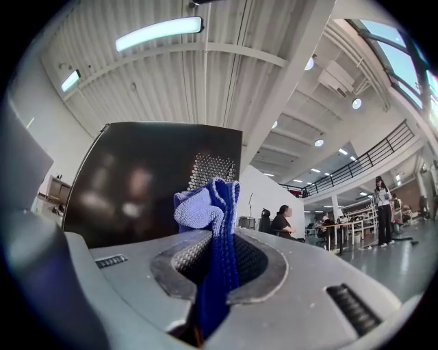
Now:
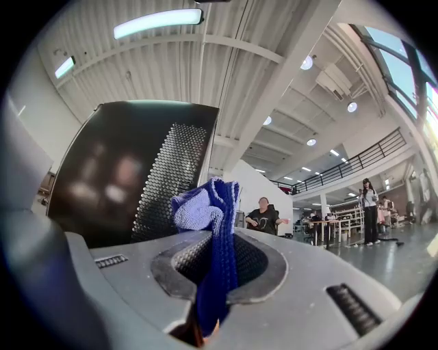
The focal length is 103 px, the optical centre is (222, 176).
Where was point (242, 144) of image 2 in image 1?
[250, 150]
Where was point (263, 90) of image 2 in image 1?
[268, 95]
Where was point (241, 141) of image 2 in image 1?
[249, 146]
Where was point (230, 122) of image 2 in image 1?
[237, 129]
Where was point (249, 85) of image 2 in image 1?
[254, 91]
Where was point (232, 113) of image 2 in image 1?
[238, 119]
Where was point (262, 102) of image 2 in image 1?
[268, 107]
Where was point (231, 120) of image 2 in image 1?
[238, 127]
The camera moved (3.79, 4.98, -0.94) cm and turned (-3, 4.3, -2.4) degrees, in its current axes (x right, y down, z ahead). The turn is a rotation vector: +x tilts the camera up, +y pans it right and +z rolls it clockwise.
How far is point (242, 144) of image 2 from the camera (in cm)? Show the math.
In image 1: (250, 150)
Lens distortion: small
With the camera's turn undone = (250, 150) rotated by (3, -4.3, 2.4) degrees = (243, 146)
Parallax in y = 146 - 144 = 2 px, too small to triangulate
Depth ≈ 239.4 cm
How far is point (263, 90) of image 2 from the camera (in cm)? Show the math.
In image 1: (268, 95)
Lens distortion: too large to triangulate
Depth ≈ 138.4 cm
